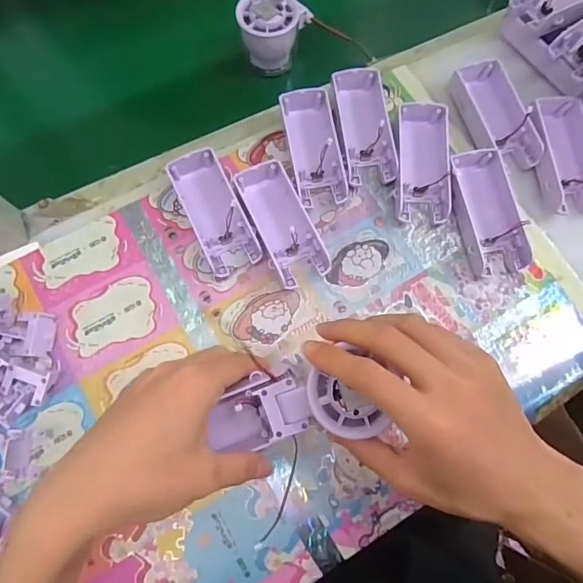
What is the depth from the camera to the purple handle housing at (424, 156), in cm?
40.0
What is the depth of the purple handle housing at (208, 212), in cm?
38.6
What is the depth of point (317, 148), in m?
0.390
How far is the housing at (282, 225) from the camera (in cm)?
38.6
